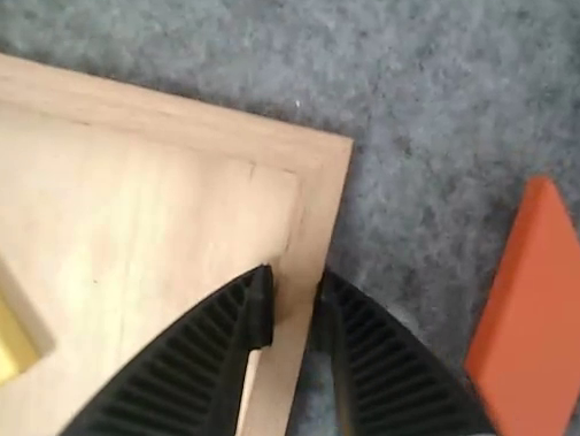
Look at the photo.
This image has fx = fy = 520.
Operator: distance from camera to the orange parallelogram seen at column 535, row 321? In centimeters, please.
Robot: Somewhere near 11.3 centimeters.
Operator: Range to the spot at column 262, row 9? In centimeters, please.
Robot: Looks like 11.6 centimeters.
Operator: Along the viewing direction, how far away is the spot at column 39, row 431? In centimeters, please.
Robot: Approximately 13.0 centimeters.
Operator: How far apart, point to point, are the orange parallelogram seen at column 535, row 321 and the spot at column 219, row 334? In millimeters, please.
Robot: 69 millimeters or so.
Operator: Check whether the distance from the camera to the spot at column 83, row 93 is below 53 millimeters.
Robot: No
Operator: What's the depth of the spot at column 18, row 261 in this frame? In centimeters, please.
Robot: About 12.4 centimeters from the camera.
